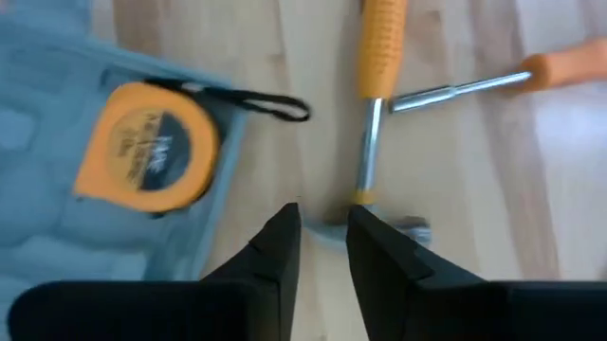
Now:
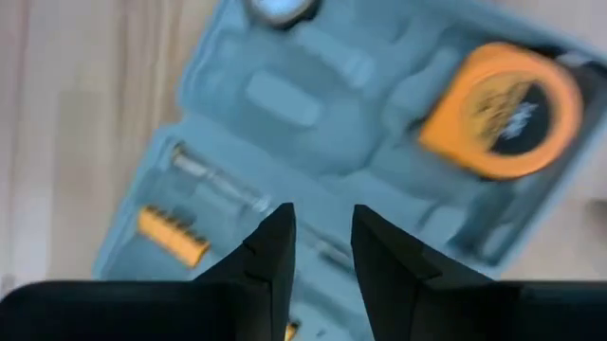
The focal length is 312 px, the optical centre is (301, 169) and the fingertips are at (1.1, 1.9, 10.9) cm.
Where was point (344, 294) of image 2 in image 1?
out of view
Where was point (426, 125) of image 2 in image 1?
[78, 175]
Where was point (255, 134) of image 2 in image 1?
out of view
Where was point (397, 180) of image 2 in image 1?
[76, 237]
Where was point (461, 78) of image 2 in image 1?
[101, 121]
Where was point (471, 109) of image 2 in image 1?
[115, 150]
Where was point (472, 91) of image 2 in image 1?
[112, 132]
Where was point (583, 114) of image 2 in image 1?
[216, 135]
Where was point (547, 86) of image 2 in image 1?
[178, 116]
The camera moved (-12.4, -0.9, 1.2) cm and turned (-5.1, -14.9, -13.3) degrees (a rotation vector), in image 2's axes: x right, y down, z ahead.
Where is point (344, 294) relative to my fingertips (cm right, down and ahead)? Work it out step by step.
Match in image 1: out of view, so can't triangulate
Estimated depth ≈ 17.2 cm
Right of the camera = (x - centre x) · depth / focal length = (344 - 301) · 17.2 / 312 = 2.4 cm
Down from the camera = (y - centre y) · depth / focal length = (294 - 169) · 17.2 / 312 = 6.9 cm
From the fingertips = (right, down, depth) - fingertips = (2.4, 6.9, 17.2) - (1.1, 1.9, 10.9) = (1.3, 5.0, 6.3) cm
Would the fingertips close on that exact spot? no
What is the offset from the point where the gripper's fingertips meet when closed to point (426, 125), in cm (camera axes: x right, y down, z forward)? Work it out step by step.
Match in image 1: (78, 175)
Lens distortion: small
Without the rotation = (78, 175) rotated by (5.1, 14.9, 13.3) degrees = (188, 112)
Shift in x = 188 - 426 = -238 px
Pixels from centre = 188 - 301 = -113 px
Depth = (focal length · move right - pixels from centre · move ahead) / shift = (312 · (-12.4) - (-113) · 1.2) / (-238) = (-3868.8 - (-135.6)) / (-238) = -3733.2 / (-238) = 15.7 cm
Right of the camera = (x - centre x) · depth / focal length = (426 - 301) · 15.7 / 312 = 6.3 cm
Down from the camera = (y - centre y) · depth / focal length = (125 - 169) · 15.7 / 312 = -2.2 cm
From the fingertips = (right, down, depth) - fingertips = (6.3, -2.2, 15.7) - (1.1, 1.9, 10.9) = (5.2, -4.1, 4.8) cm
Would the fingertips close on that exact spot? no
